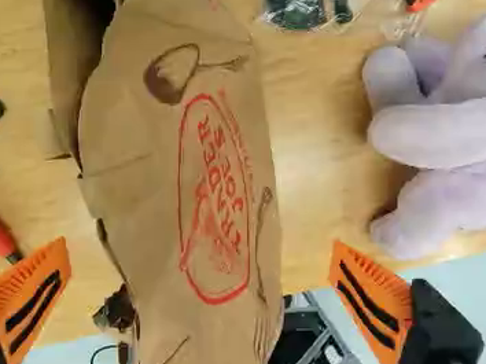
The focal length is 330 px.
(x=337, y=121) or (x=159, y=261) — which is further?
(x=337, y=121)

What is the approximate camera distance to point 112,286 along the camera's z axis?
1.571ft

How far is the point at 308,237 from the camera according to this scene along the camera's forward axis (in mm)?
510

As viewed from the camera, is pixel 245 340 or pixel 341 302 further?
pixel 341 302

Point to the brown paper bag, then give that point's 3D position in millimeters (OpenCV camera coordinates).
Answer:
[221,166], at (-22, -15, 324)

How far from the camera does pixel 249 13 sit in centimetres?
42.8

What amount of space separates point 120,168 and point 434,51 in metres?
0.433

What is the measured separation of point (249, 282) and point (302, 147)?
0.228m

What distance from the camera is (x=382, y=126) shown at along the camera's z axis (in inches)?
16.16

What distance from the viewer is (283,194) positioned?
49.0 cm

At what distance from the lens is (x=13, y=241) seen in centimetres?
43.6

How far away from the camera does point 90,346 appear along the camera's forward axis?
124.3 centimetres

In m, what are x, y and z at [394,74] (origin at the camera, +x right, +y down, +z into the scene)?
(0.186, -0.133, 0.432)

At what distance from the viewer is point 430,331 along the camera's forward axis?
12.1 cm

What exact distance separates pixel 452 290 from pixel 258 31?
4.641 feet

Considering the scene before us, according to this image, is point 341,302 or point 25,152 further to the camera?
point 341,302

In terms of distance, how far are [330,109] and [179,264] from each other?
0.345 metres

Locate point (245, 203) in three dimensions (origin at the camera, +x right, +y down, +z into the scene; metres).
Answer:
(0.001, 0.025, 0.373)
